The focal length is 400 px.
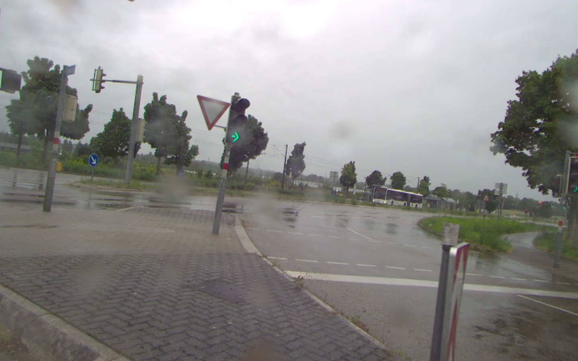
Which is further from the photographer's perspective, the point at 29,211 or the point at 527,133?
the point at 527,133

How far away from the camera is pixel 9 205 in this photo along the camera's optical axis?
10225 mm

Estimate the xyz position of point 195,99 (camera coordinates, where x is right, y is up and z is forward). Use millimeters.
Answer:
(-2163, 1807, 9300)

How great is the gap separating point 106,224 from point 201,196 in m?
13.7

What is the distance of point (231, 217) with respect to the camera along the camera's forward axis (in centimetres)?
1299

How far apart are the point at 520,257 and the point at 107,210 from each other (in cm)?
1407

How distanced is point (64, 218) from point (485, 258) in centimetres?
1402

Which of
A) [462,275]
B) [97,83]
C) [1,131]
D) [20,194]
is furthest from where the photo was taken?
[97,83]

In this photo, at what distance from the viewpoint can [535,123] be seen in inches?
729

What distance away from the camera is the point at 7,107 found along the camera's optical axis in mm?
34928

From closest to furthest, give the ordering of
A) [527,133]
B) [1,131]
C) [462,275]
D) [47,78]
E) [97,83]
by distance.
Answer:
[1,131] → [462,275] → [527,133] → [97,83] → [47,78]

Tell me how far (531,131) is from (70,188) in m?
20.8

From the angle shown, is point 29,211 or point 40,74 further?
point 40,74

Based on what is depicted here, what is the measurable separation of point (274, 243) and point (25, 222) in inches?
207

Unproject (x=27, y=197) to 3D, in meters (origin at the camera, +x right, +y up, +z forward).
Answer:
(-7.92, -0.50, 12.25)

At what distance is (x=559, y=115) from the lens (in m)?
15.9

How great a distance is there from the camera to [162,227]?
9.62 metres

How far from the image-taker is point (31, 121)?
115 feet

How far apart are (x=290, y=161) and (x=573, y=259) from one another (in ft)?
213

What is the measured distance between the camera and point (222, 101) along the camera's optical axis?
9.58 m

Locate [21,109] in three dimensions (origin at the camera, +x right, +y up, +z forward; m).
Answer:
(-22.87, 5.86, 34.68)

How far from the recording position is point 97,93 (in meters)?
23.9

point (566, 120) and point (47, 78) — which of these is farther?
point (47, 78)
